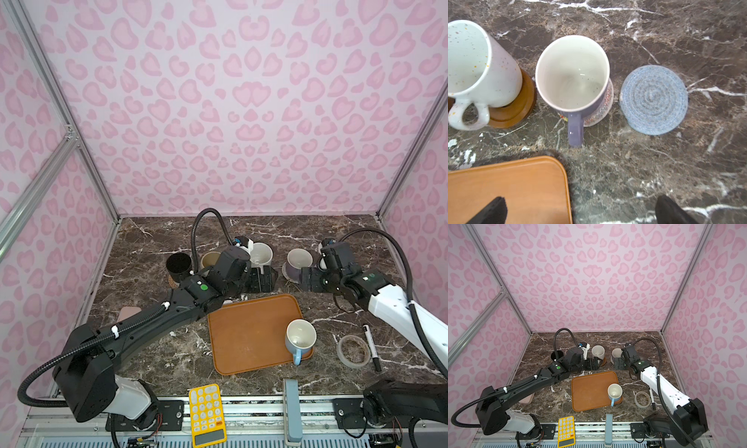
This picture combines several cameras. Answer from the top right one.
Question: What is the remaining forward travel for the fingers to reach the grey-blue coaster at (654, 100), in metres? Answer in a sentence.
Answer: The grey-blue coaster at (654, 100) is 0.167 m ahead.

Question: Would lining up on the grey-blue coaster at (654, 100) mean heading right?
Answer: Yes.

